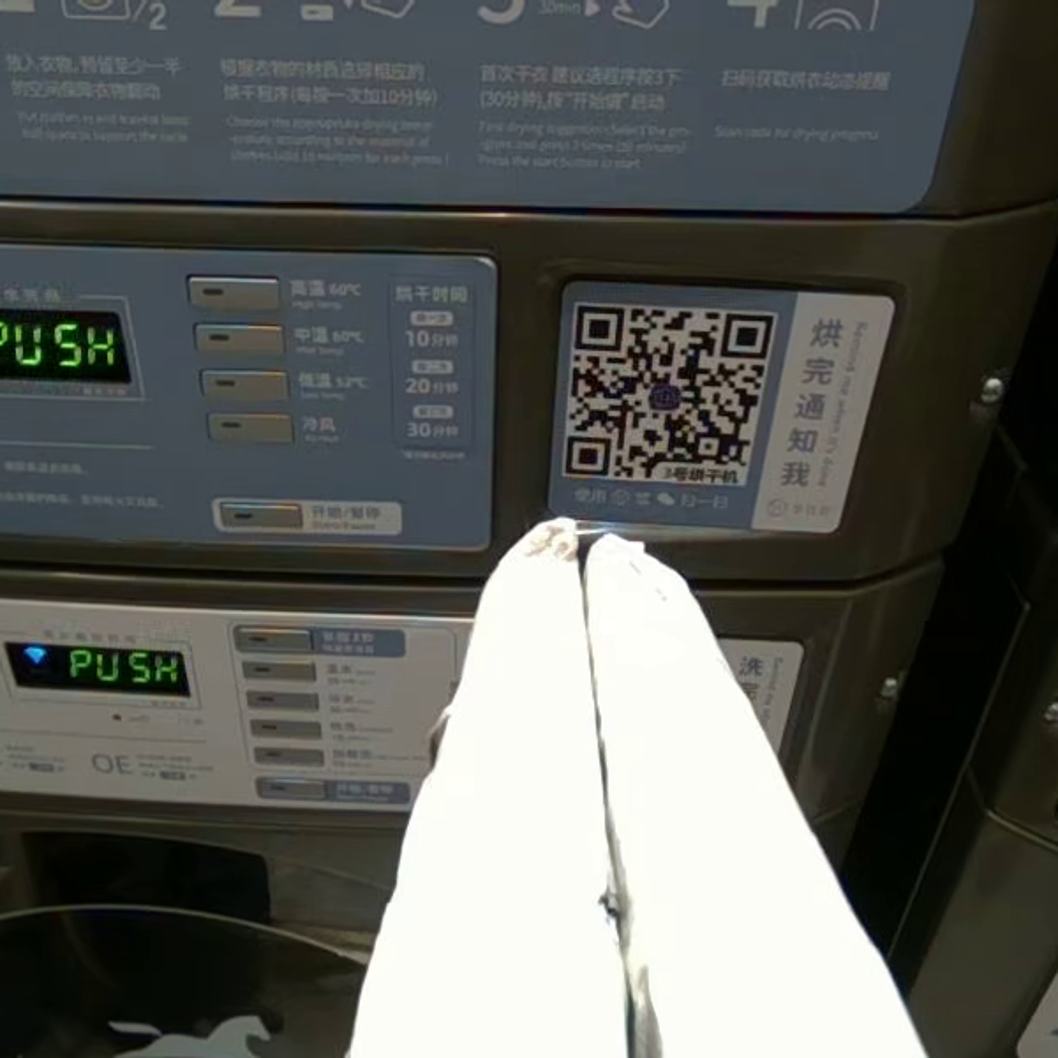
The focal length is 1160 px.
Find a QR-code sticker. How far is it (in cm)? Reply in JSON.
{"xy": [665, 364], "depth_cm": 36.0}
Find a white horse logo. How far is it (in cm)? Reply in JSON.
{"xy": [180, 1055], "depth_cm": 65.9}
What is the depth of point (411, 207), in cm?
33.1
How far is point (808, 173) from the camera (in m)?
0.32
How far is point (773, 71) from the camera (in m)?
0.30
